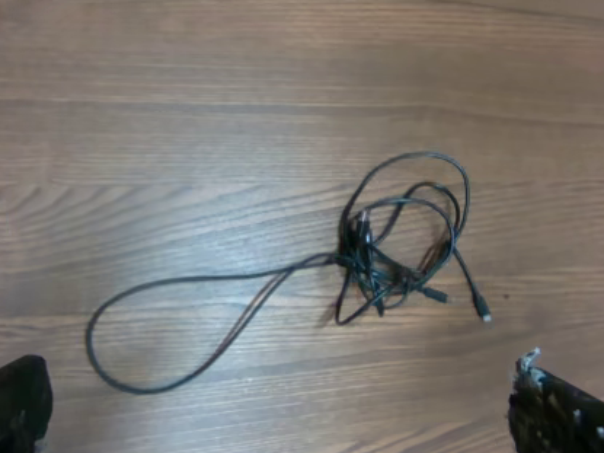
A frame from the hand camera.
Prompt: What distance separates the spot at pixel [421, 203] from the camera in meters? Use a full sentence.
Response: The spot at pixel [421, 203] is at a depth of 0.585m.

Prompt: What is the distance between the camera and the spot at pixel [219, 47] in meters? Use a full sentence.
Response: From the look of it, the spot at pixel [219, 47] is 0.534m from the camera.

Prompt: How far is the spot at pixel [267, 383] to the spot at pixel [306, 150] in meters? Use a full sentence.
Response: The spot at pixel [267, 383] and the spot at pixel [306, 150] are 0.260m apart.

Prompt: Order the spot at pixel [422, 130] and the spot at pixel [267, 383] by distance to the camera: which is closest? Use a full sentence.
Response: Looking at the spot at pixel [422, 130] and the spot at pixel [267, 383], the camera sits closer to the spot at pixel [267, 383].

